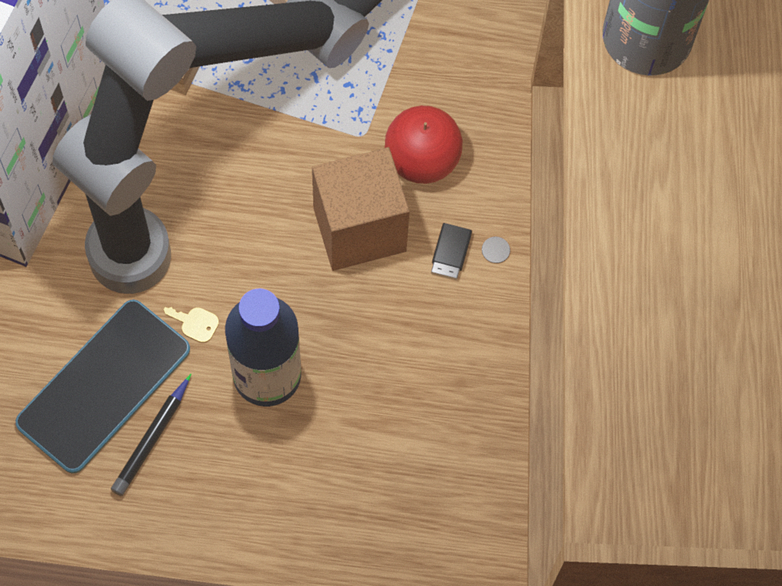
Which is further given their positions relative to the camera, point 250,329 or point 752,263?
point 250,329

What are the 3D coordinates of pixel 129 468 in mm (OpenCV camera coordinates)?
(-211, 141, 1536)

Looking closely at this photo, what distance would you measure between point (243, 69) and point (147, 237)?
0.669ft

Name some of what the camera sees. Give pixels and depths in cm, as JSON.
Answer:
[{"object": "marker", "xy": [149, 439], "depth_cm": 154.5}, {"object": "plug", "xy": [450, 251], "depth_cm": 161.2}]

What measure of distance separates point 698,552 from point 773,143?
305 millimetres

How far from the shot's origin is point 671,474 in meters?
1.269

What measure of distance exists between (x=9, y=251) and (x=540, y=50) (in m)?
0.475

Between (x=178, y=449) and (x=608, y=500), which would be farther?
(x=178, y=449)

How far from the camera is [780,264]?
132.4 cm

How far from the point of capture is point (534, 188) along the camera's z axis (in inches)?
64.21

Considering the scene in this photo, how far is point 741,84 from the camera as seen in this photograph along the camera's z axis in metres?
1.373

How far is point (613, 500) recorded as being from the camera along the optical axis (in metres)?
1.261

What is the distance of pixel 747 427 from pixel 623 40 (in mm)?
285

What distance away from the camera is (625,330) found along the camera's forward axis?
1.304 metres

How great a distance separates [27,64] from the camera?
1424mm

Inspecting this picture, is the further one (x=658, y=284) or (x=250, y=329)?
(x=250, y=329)

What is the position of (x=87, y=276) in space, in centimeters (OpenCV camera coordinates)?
(-25.6, -1.4, 160.6)

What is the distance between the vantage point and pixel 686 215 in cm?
133.6
